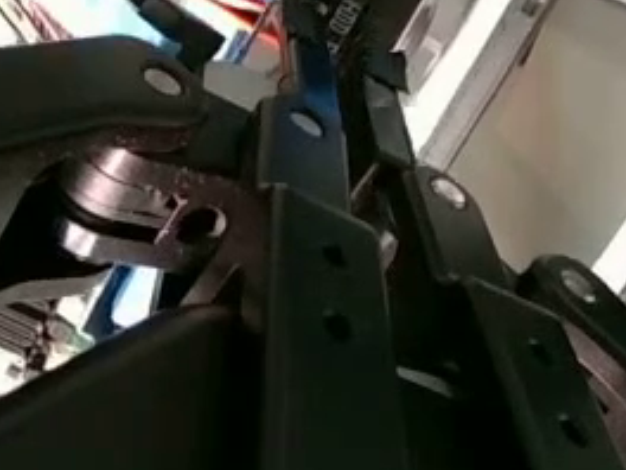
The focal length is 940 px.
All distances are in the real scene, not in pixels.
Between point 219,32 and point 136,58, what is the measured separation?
0.046 metres

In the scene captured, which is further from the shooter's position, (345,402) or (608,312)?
(608,312)

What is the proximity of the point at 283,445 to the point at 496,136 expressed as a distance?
248mm

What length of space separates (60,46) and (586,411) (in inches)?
2.65

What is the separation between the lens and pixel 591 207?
19.5 cm

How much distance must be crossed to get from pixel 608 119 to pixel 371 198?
4.21 inches

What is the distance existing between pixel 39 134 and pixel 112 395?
2.9cm

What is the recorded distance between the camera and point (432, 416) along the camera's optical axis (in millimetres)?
92

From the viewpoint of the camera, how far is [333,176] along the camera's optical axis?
0.114 metres

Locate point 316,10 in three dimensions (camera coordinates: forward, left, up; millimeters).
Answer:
(154, -1, 37)

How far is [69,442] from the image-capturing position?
0.230 ft

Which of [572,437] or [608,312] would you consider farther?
[608,312]

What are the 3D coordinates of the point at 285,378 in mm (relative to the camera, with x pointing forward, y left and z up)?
(76, 2, -11)

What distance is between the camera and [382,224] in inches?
4.90

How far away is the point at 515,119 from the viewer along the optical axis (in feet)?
0.964

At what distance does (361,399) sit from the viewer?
0.257 ft

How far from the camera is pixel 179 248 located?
0.372 ft

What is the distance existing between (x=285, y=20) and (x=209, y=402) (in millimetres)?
80

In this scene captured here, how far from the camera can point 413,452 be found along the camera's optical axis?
0.087 m

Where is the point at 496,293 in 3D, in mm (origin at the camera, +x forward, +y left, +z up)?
(104, -20, -6)
